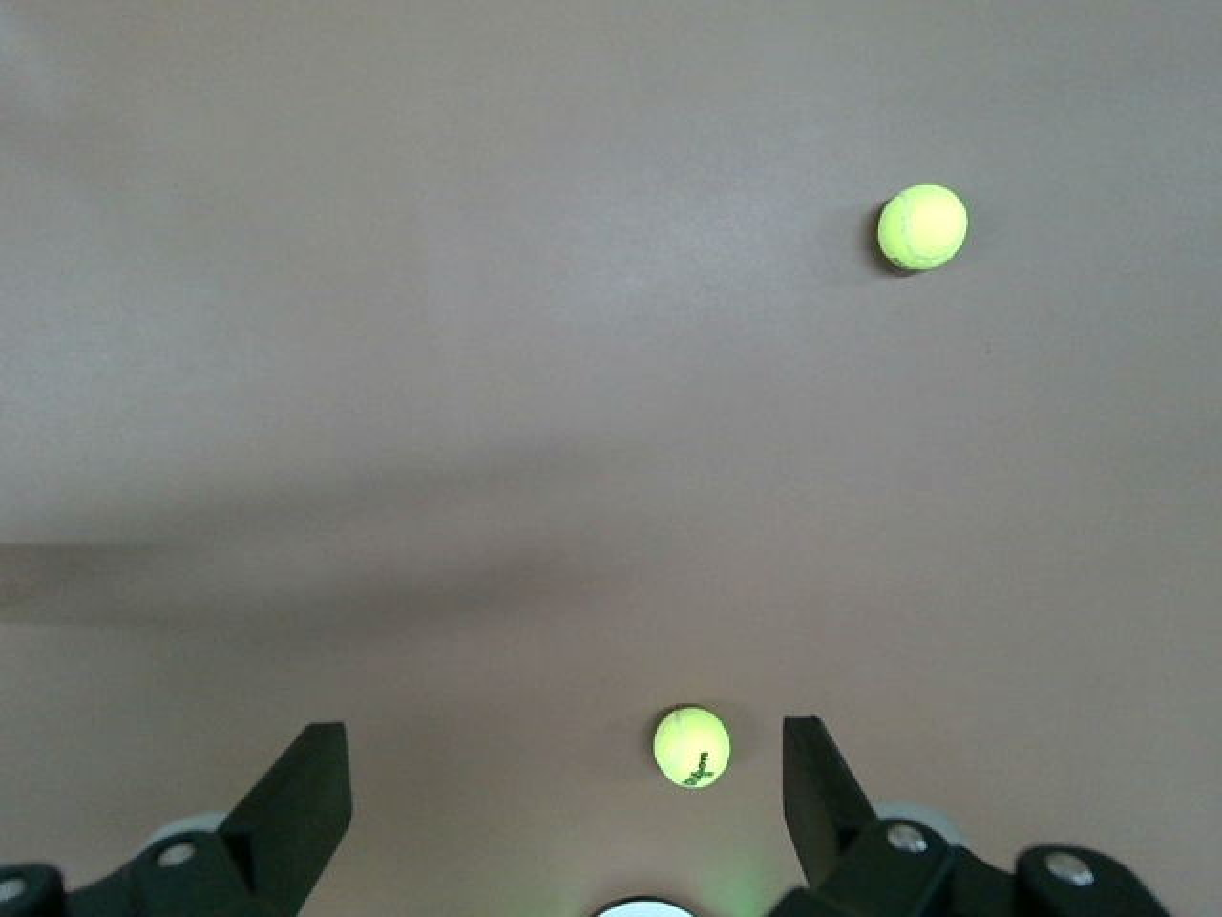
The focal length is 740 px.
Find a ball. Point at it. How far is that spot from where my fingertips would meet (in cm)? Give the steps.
Where the fingertips would meet: at (566, 730), depth ≈ 16.4 cm
Ball: at (923, 224), depth ≈ 56.7 cm
Forward = object depth − fingertip depth = 56.7 − 16.4 = 40.3 cm
Right of the fingertips ≈ 24.8 cm
Down from the fingertips ≈ -24.3 cm
Straight-line distance = √(forward² + right² + down²) = √(40.3² + 24.8² + (-24.3)²) = 53.2 cm
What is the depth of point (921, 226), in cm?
56.8
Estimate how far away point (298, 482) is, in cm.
65.2
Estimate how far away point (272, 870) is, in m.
0.12
